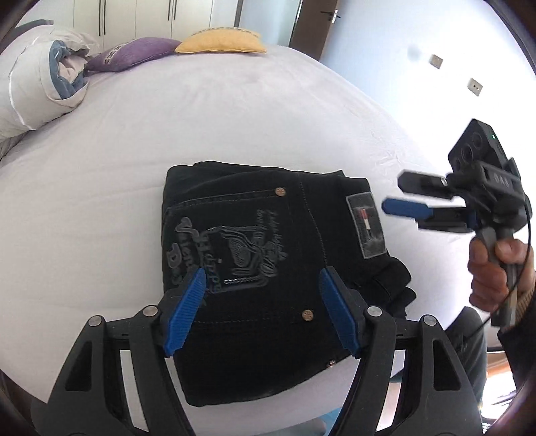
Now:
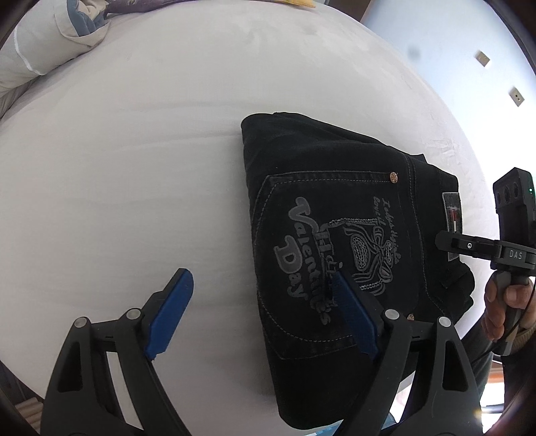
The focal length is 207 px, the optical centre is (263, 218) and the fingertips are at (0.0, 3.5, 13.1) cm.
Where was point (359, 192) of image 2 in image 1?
[242, 207]
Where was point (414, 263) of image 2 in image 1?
[306, 261]
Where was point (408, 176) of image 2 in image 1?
[300, 188]
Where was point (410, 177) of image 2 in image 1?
[303, 189]
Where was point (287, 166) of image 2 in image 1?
[181, 199]
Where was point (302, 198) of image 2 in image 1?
[186, 217]
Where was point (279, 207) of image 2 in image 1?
[171, 225]
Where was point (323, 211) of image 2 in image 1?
[205, 224]
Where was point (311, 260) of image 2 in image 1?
[189, 257]
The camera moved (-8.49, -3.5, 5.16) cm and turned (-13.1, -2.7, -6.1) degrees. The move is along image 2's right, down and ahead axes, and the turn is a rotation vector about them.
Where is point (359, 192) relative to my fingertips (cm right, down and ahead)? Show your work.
Match in image 1: (242, 207)
Lens distortion: too large to triangulate
Depth ≈ 15.5 cm
Right of the camera ≈ 7.8 cm
Down from the camera ≈ -2.2 cm
Offset = (right, down, depth) - fingertips = (7.8, -2.2, 15.5) - (0.0, 3.5, 13.1) = (7.8, -5.7, 2.4) cm
Would closing now pinch that exact spot? no
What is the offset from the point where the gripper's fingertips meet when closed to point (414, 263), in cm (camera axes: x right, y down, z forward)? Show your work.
Match in image 1: (306, 261)
Lens distortion: too large to triangulate
Depth ≈ 14.6 cm
Right of the camera ≈ 13.4 cm
Down from the camera ≈ 4.0 cm
Offset = (right, down, depth) - fingertips = (13.4, 4.0, 14.6) - (0.0, 3.5, 13.1) = (13.4, 0.5, 1.5) cm
Would closing now pinch that exact spot? no
